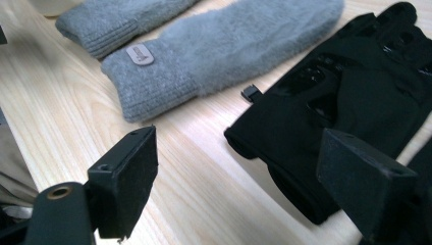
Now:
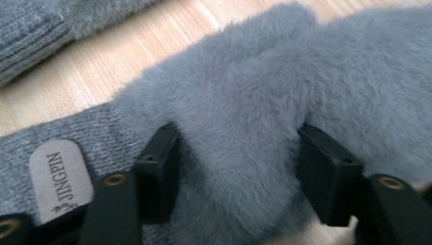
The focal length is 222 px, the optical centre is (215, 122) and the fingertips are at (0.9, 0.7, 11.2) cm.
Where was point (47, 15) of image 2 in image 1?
[130, 19]
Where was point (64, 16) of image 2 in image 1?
[137, 19]
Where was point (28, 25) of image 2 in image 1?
[121, 23]
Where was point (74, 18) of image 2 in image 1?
[141, 20]
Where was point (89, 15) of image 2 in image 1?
[147, 19]
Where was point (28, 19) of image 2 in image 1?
[122, 21]
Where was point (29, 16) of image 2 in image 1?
[122, 20]
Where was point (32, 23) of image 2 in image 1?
[123, 22]
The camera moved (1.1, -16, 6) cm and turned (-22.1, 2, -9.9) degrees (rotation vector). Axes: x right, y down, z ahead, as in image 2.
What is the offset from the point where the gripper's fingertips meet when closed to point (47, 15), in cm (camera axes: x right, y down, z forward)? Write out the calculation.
Same point in image 1: (130, 19)
Lens distortion: small
Without the rotation = (130, 19) rotated by (22.1, -2, 9.9) degrees = (124, -141)
Disparity in y = -141 - 15 = -156 px
Pixels from centre = -141 - 122 = -263 px
Depth = (focal length × move down - pixels from centre × move ahead) / disparity = (222 × (-16) - (-263) × 6) / (-156) = (-3552 - (-1578)) / (-156) = -1974 / (-156) = 12.7 cm
Right of the camera = (x - centre x) × depth / focal length = (47 - 215) × 12.7 / 222 = -9.6 cm
Down from the camera = (y - centre y) × depth / focal length = (15 - 122) × 12.7 / 222 = -6.1 cm
From the fingertips = (right, down, depth) - fingertips = (-9.6, -6.1, 12.7) - (0.9, 0.7, 11.2) = (-10.5, -6.8, 1.5) cm
If I closed now, would that point be between the fingertips? no
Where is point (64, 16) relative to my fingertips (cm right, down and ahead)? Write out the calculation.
Same point in image 1: (137, 19)
Lens distortion: small
Without the rotation = (137, 19) rotated by (22.1, -2, 9.9) degrees = (134, -138)
Disparity in y = -138 - 16 = -154 px
Pixels from centre = -138 - 122 = -260 px
Depth = (focal length × move down - pixels from centre × move ahead) / disparity = (222 × (-16) - (-260) × 6) / (-154) = (-3552 - (-1560)) / (-154) = -1992 / (-154) = 12.9 cm
Right of the camera = (x - centre x) × depth / focal length = (64 - 215) × 12.9 / 222 = -8.8 cm
Down from the camera = (y - centre y) × depth / focal length = (16 - 122) × 12.9 / 222 = -6.2 cm
From the fingertips = (right, down, depth) - fingertips = (-8.8, -6.2, 12.9) - (0.9, 0.7, 11.2) = (-9.7, -6.9, 1.7) cm
If I closed now, would that point be between the fingertips? no
